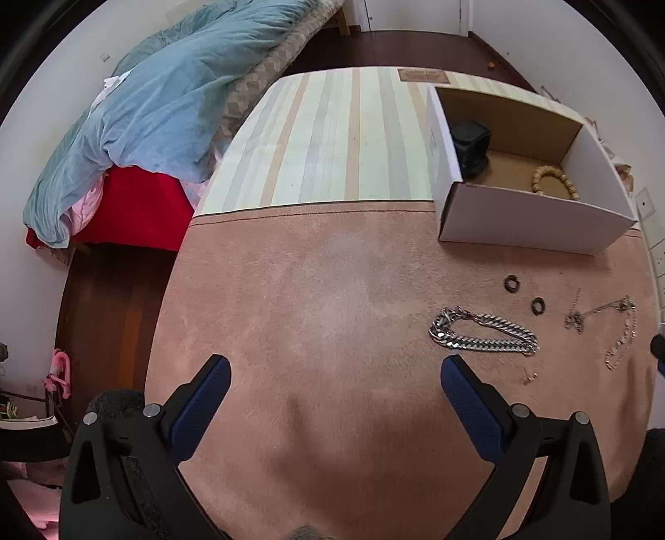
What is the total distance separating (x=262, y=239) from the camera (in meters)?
0.217

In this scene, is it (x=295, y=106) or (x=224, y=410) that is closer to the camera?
(x=224, y=410)

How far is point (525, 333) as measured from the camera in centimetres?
14.7

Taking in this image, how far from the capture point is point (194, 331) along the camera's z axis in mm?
200

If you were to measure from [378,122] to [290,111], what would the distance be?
124 millimetres

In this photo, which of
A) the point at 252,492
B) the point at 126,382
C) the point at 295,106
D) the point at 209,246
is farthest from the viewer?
the point at 126,382

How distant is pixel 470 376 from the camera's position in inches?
3.40

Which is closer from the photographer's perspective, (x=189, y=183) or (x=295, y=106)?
(x=295, y=106)

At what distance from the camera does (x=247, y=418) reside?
167 mm

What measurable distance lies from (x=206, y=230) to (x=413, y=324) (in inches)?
8.41

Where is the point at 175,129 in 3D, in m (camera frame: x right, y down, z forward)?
(-0.216, -0.208, 0.252)

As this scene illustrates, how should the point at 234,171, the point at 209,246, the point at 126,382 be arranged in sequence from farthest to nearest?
the point at 126,382 → the point at 234,171 → the point at 209,246

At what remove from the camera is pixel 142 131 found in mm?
229

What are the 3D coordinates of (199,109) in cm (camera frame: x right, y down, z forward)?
(-18.9, -24.2, 25.9)

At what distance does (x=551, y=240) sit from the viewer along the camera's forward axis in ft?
0.481

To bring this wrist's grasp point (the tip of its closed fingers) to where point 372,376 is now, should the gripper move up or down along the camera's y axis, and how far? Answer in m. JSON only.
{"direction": "down", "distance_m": 0.029}

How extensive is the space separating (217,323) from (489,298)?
0.713ft

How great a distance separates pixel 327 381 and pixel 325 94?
0.349 meters

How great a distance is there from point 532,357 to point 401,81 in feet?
1.213

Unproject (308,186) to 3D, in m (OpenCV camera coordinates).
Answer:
(-0.024, -0.090, 0.227)

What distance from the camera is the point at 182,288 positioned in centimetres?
21.8

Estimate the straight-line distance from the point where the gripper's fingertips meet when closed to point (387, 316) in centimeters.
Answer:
5.9

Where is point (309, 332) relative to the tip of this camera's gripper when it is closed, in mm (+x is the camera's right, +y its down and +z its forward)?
(-18, 1, 51)

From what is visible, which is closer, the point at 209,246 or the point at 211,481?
the point at 211,481

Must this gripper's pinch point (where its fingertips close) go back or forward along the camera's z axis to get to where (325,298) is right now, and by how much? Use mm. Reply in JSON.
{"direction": "forward", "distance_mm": 57}

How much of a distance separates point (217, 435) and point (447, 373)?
0.180 metres

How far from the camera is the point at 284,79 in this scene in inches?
12.91
